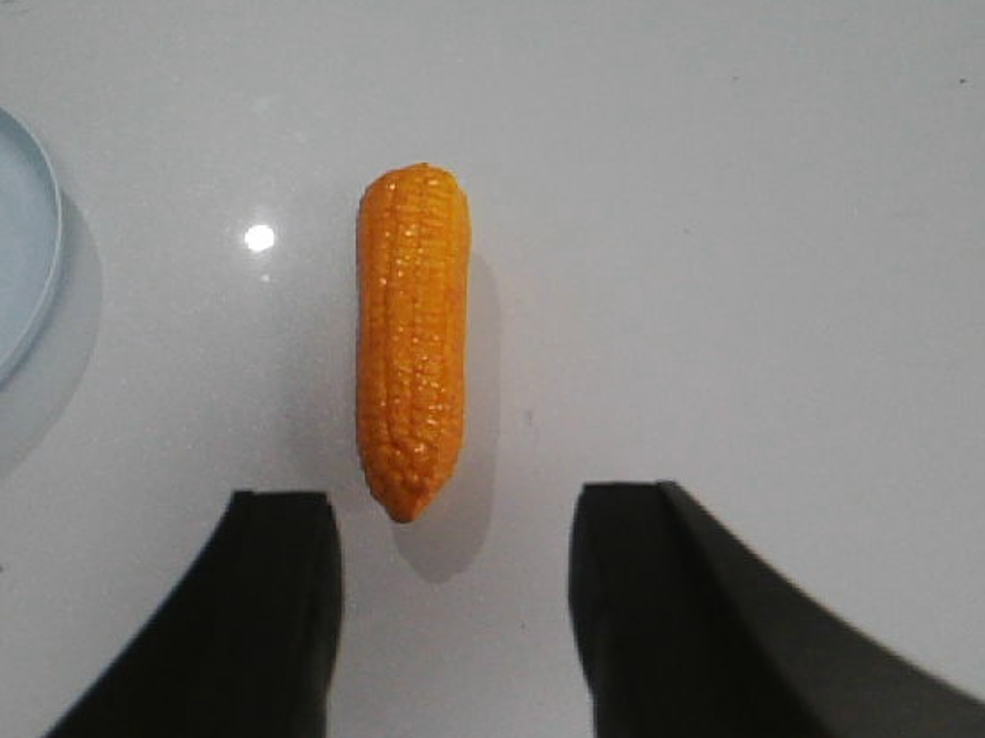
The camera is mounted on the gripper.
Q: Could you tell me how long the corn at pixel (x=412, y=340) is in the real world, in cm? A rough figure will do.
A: 13 cm
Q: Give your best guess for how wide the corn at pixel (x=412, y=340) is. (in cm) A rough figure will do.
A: 4 cm
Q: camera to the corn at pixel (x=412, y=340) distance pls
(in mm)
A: 309 mm
